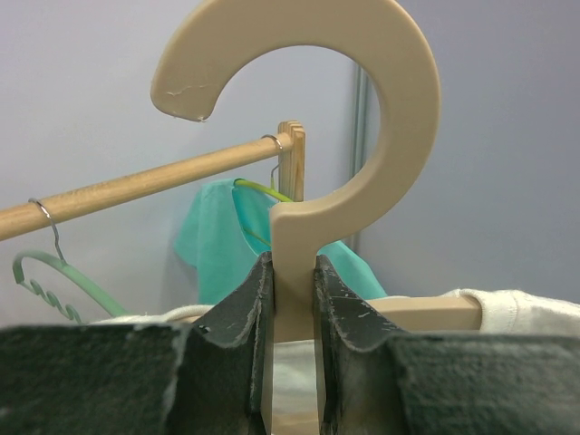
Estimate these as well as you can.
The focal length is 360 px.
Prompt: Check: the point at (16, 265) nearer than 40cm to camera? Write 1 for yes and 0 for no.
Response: 0

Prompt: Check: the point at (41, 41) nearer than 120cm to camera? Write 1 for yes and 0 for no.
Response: 1

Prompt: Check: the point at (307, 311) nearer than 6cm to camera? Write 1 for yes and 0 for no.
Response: 0

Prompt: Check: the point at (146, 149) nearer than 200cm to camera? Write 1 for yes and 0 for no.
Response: 1

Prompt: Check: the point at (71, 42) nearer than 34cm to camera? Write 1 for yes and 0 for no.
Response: 0

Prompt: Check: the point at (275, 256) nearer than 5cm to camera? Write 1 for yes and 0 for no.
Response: 0

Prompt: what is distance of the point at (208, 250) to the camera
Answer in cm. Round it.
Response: 66cm.

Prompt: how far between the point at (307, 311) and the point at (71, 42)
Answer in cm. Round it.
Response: 61cm.

